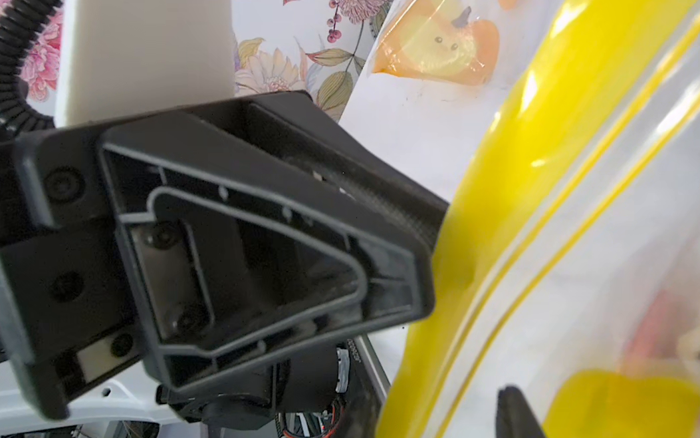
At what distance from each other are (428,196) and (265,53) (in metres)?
0.554

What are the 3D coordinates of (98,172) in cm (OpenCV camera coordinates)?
(-5.6, -1.1, 11.4)

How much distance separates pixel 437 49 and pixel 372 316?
1.101ft

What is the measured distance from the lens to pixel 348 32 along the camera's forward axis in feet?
2.035

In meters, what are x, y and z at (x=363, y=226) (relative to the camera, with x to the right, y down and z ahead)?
(0.003, 0.001, 0.089)

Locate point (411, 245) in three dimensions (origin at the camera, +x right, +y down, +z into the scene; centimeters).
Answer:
(1.2, 0.4, 8.5)

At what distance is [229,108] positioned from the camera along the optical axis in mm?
135

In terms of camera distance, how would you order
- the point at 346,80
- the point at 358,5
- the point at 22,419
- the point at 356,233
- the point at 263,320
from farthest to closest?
the point at 346,80 → the point at 358,5 → the point at 22,419 → the point at 263,320 → the point at 356,233

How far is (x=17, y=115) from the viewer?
153mm

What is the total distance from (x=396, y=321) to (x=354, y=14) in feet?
1.948

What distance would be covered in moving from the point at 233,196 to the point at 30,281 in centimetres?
5.0

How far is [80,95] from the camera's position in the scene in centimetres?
12.7

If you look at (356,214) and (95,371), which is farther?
(95,371)

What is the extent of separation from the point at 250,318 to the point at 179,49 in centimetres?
7.4

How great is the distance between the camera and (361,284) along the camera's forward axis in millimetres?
91

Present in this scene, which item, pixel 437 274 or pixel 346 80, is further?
pixel 346 80

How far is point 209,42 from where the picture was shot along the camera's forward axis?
14.0cm

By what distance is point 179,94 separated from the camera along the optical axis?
142mm

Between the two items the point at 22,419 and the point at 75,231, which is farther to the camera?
the point at 22,419

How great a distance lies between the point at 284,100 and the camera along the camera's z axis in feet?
0.467

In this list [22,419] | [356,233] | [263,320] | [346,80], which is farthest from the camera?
[346,80]

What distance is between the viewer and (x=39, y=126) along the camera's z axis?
0.504ft

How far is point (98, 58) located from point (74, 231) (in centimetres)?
4.1
